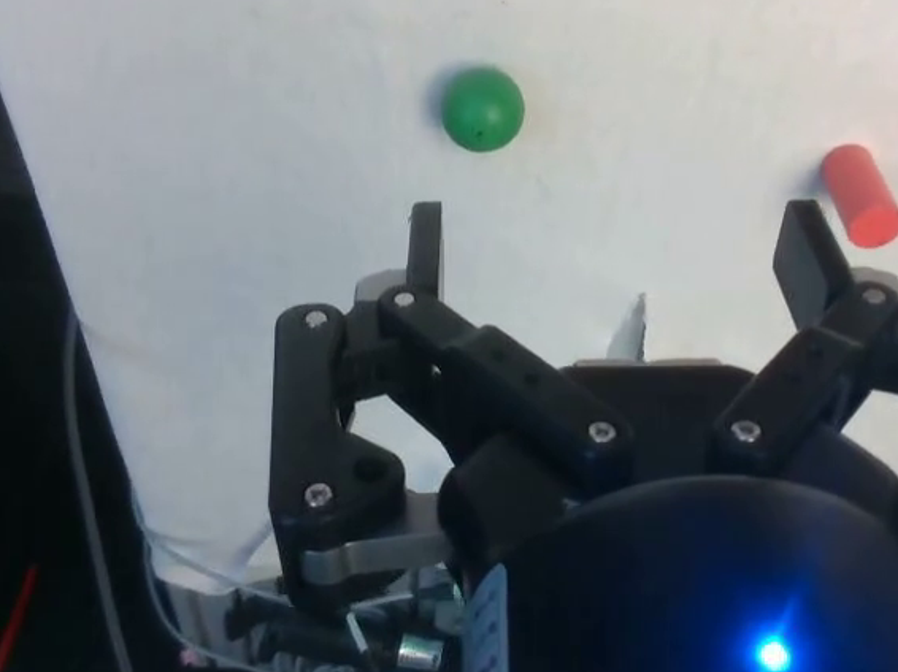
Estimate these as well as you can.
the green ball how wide 43 mm
